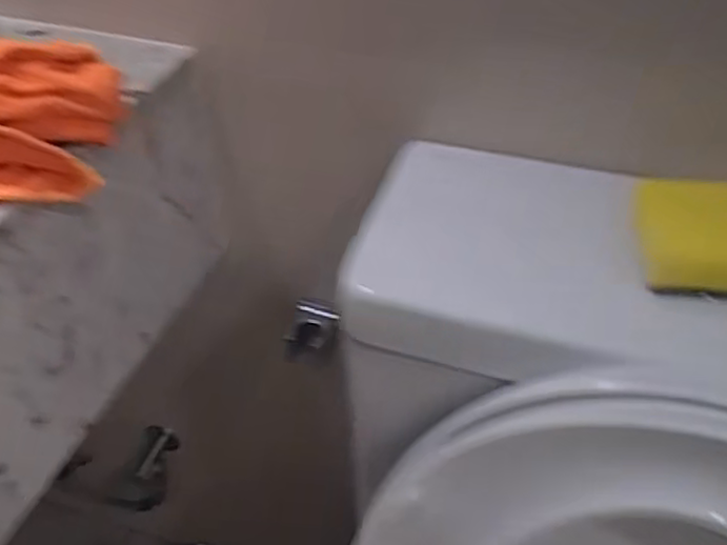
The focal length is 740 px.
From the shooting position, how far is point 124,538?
3.930 feet

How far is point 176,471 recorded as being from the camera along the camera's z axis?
3.428ft

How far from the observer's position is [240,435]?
1023 mm

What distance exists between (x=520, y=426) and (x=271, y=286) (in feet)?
1.277

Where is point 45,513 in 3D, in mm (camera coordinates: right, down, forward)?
(-515, 391, 1185)

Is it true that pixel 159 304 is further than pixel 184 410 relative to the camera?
No

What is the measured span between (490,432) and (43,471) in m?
0.299

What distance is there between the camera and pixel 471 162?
52.7cm

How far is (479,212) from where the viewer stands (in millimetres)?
492

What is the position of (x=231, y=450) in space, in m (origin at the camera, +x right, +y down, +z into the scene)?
(-0.186, 0.252, 1.036)

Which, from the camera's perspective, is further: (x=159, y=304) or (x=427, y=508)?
(x=159, y=304)

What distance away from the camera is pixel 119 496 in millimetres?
1076

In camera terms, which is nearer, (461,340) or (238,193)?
(461,340)

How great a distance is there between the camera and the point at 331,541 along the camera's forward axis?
109.1cm

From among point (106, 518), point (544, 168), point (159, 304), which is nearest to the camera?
point (544, 168)

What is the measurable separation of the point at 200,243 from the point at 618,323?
1.237ft

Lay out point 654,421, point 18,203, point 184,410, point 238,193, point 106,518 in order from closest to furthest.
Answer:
point 654,421
point 18,203
point 238,193
point 184,410
point 106,518

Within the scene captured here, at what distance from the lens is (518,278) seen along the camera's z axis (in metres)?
0.441

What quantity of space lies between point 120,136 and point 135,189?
0.053 meters

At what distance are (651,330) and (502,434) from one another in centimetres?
9.9

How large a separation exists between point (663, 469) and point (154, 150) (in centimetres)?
38.8

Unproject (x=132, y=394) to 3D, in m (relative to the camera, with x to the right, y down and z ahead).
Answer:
(-0.310, 0.163, 0.982)

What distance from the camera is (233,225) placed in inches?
27.13
